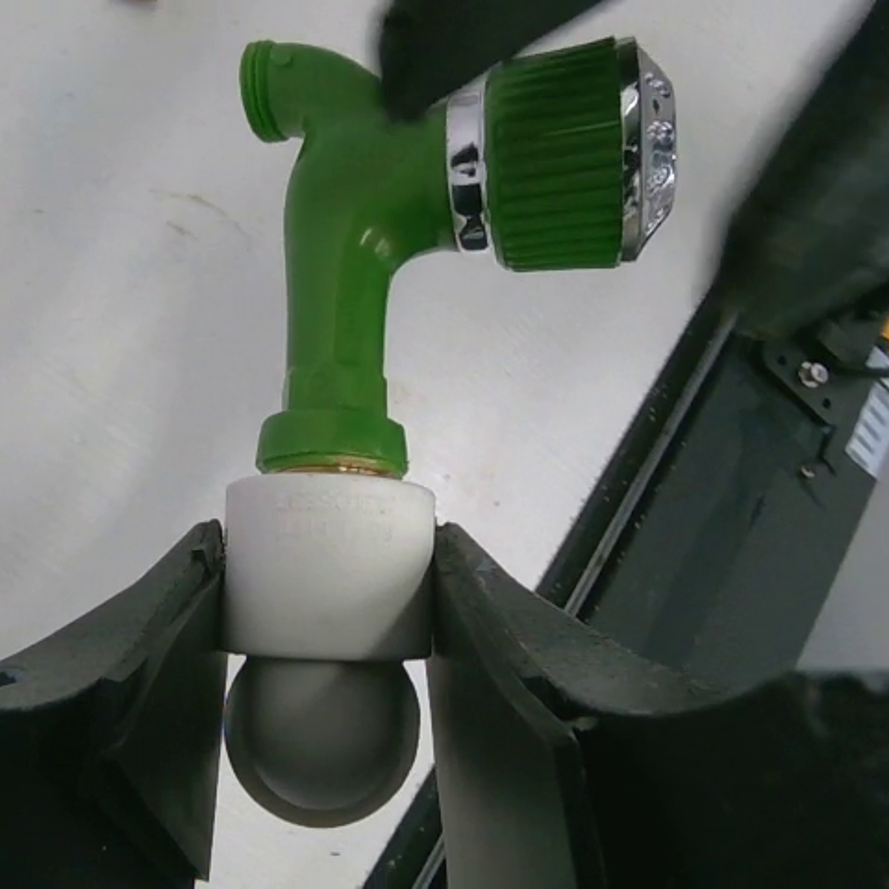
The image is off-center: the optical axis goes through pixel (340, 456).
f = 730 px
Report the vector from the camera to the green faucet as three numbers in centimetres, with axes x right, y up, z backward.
[3.4, 4.7, -11.9]

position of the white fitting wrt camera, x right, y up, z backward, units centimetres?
[-0.2, -1.5, -11.4]

